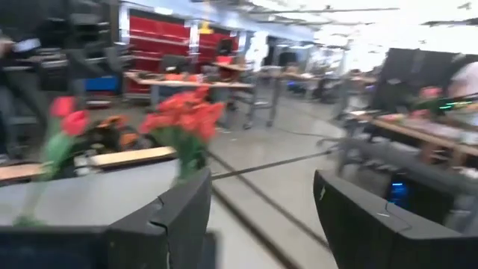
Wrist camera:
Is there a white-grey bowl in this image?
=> no
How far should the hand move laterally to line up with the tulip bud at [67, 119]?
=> left by 29.6 centimetres
